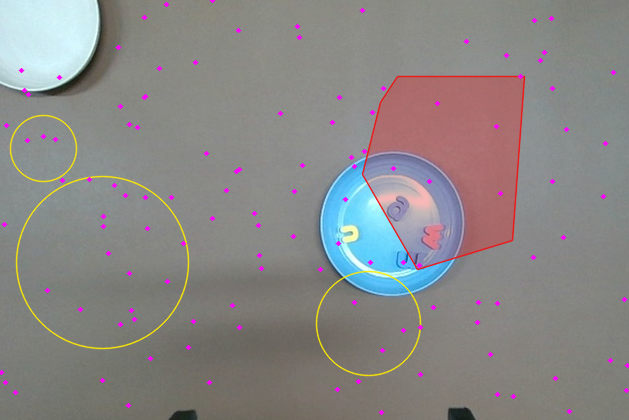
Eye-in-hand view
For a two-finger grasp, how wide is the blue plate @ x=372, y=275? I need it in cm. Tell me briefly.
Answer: The true width of the blue plate @ x=372, y=275 is 20.0 cm.
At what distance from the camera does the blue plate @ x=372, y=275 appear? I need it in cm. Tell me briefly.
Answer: The depth at the blue plate @ x=372, y=275 is 60.2 cm.
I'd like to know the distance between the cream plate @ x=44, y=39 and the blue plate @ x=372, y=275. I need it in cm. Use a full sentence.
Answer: The vector from the cream plate @ x=44, y=39 to the blue plate @ x=372, y=275 has a length of 56.1 cm.
